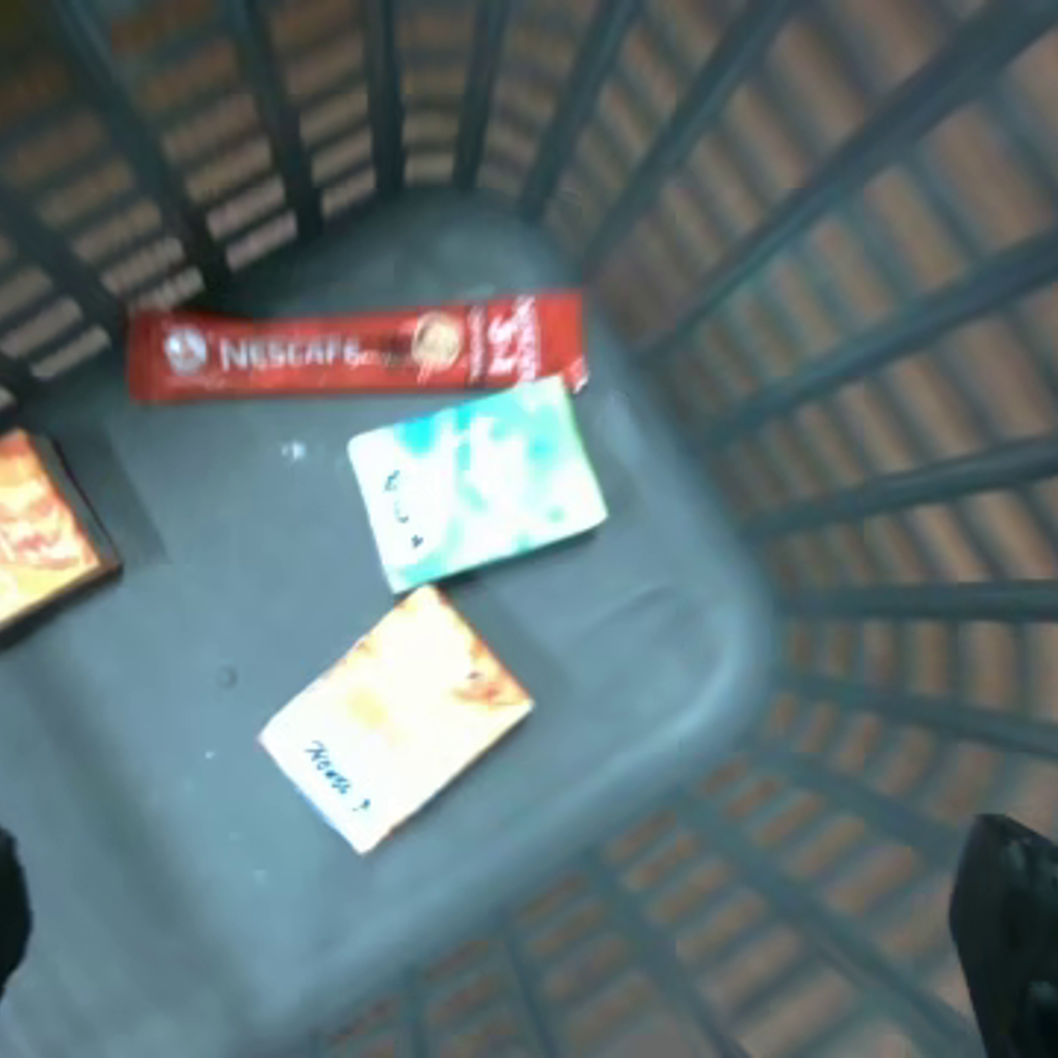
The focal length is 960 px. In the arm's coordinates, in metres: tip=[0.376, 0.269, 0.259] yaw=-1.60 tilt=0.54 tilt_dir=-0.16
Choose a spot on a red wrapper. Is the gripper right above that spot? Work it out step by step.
Red wrapper: pixel (498, 342)
Going straight down, the gripper lands at: (434, 686)
Gap right in the image ≈ 0.021 m
Gap up in the image ≈ 0.117 m
Image right, in the arm's axes = (cos(yaw), sin(yaw)) = (cos(-1.60), sin(-1.60)) = (-0.029, -1.000)
Image up, in the arm's axes = (-sin(yaw), cos(yaw)) = (1.000, -0.029)
Move = gap right × image right + gap up × image up = 0.021 × (-0.029, -1.000) + 0.117 × (1.000, -0.029) = (0.116, -0.024) m
Goal = tip + move = (0.376, 0.269) + (0.116, -0.024) = (0.492, 0.245) m
Length of the move = √(0.116² + (-0.024)²) = 0.118 m
Lined up (within 0.02 m)? 0.118 ≥ 0.02, so no
